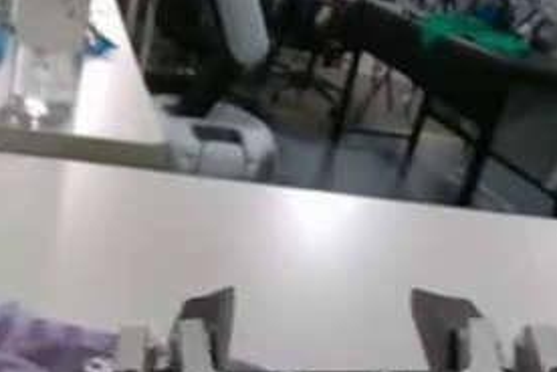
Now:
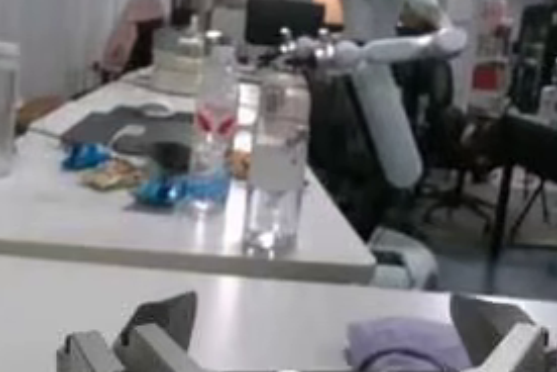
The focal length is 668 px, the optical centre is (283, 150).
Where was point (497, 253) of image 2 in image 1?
[338, 137]
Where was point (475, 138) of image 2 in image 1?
[330, 20]
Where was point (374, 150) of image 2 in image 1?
[219, 21]
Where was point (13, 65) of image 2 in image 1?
out of view
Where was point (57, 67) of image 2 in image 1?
out of view
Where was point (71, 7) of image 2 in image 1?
out of view
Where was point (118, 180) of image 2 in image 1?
out of view
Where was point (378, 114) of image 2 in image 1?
out of view
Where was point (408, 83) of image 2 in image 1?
out of view
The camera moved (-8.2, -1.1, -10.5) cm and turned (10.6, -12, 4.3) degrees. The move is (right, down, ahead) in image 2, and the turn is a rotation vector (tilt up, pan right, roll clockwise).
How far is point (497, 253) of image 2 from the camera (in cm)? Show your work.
In image 1: (338, 137)
Lens distortion: small
With the camera's turn undone = (338, 137) rotated by (-10.6, 12, -4.3) degrees = (489, 254)
Disparity in x = 489 − 497 = -8 px, too small to triangulate
Depth by eye ≈ 349.5 cm
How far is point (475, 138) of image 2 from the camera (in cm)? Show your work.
In image 1: (330, 20)
Lens distortion: small
With the camera's turn undone = (330, 20) rotated by (-10.6, 12, -4.3) degrees = (467, 135)
Disparity in x = 467 − 475 = -8 px, too small to triangulate
Depth by eye ≈ 366.6 cm
